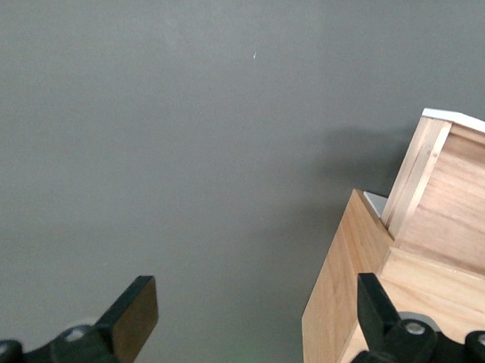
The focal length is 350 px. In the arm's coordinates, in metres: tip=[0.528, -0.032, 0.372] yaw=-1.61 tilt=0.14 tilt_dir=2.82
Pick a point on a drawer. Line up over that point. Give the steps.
Drawer: at (482, 216)
Going straight down, the gripper lands at: (283, 153)
Offset right in the picture ≈ 0.232 m
Offset up in the picture ≈ -0.049 m
Picture right, in the arm's axes = (cos(yaw), sin(yaw)) = (cos(-1.61), sin(-1.61)) = (-0.039, -0.999)
Picture up, in the arm's axes = (-sin(yaw), cos(yaw)) = (0.999, -0.039)
Move = offset right × picture right + offset up × picture up = 0.232 × (-0.039, -0.999) + (-0.049) × (0.999, -0.039) = (-0.058, -0.230) m
Goal = tip + move = (0.528, -0.032) + (-0.058, -0.230) = (0.470, -0.262) m
Distance to move = √((-0.058)² + (-0.230)²) = 0.237 m
Lined up before moving (within 0.02 m)? 0.237 ≥ 0.02, so no
